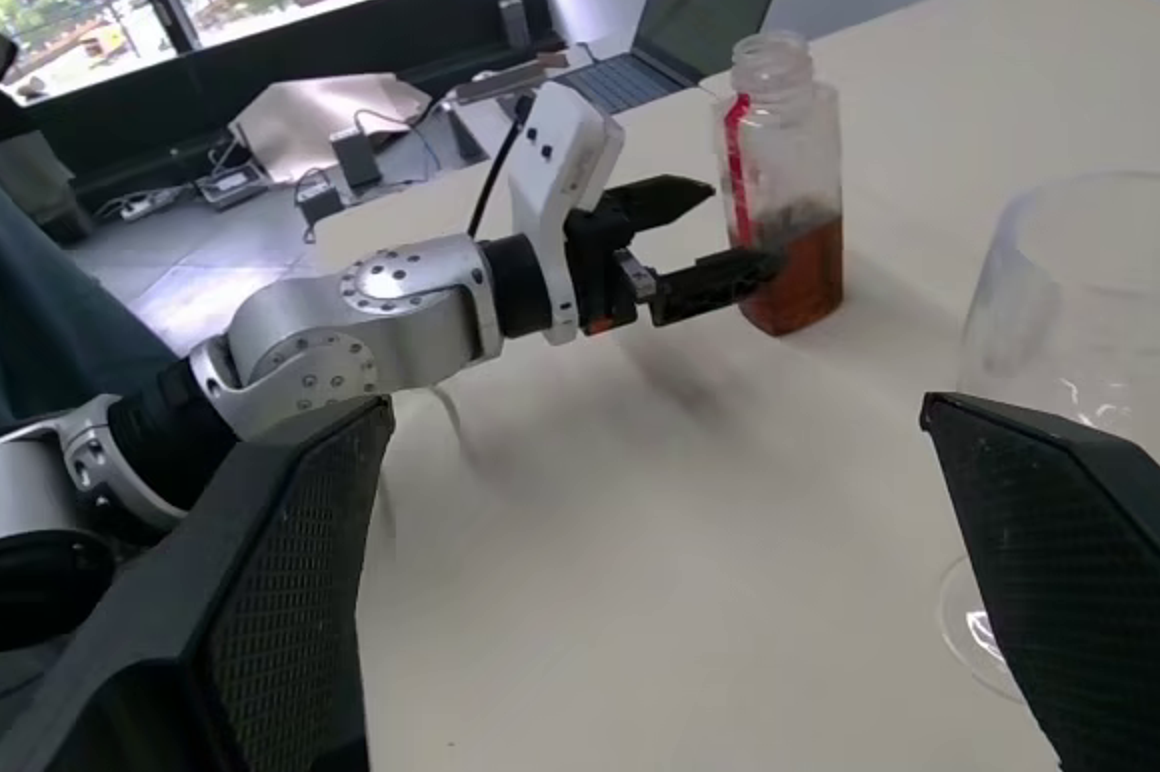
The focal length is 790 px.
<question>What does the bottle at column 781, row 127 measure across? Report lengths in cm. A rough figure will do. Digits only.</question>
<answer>6</answer>
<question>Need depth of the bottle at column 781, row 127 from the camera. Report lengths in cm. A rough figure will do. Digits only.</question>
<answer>37</answer>
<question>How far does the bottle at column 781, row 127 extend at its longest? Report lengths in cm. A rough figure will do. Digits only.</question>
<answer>16</answer>
